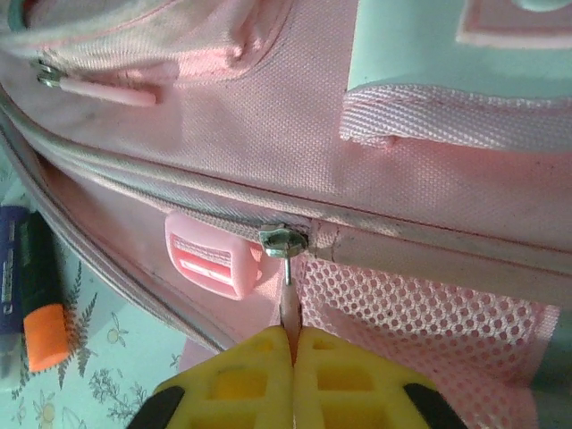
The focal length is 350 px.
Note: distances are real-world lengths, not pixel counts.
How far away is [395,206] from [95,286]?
207 millimetres

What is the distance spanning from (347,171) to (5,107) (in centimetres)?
15.8

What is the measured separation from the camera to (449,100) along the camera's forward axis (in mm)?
82

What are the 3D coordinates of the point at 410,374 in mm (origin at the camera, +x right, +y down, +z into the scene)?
(23, 31, 66)

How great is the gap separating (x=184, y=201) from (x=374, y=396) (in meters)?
0.082

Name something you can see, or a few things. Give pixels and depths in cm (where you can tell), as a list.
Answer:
- buckle [204,261]: 11.1 cm
- mesh pocket [420,331]

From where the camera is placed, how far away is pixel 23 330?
0.239m

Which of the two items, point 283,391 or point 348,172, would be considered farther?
point 348,172

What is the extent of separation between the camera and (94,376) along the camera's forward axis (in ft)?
0.677

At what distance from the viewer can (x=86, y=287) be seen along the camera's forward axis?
0.224m

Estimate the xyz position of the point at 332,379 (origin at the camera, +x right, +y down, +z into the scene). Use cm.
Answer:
(0.9, 3.4, 7.2)

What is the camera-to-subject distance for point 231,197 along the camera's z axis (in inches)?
4.16

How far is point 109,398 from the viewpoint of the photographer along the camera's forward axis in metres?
0.198

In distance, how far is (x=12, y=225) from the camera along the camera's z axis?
25.2cm

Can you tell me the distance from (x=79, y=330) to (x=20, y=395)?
0.210 feet

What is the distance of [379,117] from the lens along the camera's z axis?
87mm

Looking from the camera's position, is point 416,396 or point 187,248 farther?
point 187,248

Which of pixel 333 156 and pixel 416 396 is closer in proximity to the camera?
pixel 416 396
